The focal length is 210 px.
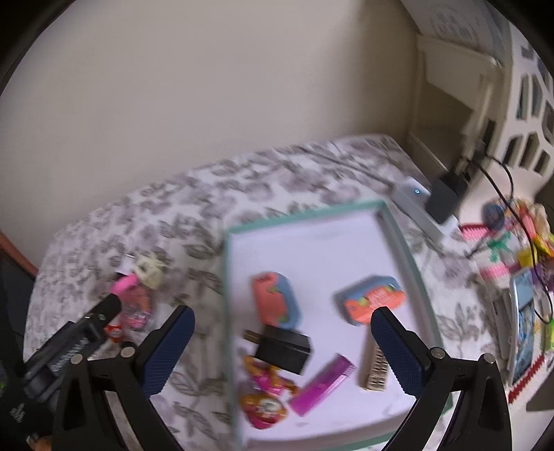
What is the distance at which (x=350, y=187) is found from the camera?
0.34 m

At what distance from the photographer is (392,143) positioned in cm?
39.9

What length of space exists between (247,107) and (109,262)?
1.417 ft

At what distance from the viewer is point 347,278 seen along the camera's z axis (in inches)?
9.84

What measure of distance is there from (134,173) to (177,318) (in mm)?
532

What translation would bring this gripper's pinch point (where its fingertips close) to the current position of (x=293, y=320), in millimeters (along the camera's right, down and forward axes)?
(12, 44, 86)

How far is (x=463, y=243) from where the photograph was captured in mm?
243

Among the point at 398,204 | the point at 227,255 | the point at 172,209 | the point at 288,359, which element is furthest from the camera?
the point at 172,209

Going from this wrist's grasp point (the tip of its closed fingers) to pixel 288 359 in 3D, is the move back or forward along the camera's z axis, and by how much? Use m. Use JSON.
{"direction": "forward", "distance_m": 0.041}

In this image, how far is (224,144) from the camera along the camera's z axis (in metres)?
0.42

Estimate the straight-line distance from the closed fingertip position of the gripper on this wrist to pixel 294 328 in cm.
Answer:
11.3

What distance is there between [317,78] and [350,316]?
1.419 feet

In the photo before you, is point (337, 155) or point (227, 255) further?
point (337, 155)

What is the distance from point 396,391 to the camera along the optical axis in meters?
0.17

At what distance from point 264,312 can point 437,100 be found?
0.62 meters

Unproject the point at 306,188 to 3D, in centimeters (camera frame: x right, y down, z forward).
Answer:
(4.3, -9.4, 34.9)

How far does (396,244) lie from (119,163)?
62.9 cm

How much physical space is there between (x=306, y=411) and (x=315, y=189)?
0.32 m

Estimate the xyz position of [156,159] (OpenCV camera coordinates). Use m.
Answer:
(-0.302, -0.207, 0.424)

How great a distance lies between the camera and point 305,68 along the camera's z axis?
31.6 cm

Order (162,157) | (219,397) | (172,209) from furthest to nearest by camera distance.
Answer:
(162,157) > (172,209) > (219,397)

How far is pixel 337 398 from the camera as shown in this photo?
175mm

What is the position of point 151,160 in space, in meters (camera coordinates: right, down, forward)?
(-0.319, -0.205, 0.424)

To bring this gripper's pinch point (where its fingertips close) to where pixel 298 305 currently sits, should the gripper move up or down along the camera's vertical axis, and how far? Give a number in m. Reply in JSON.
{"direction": "down", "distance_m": 0.034}

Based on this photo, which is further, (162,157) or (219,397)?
(162,157)

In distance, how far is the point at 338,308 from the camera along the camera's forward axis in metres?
0.23
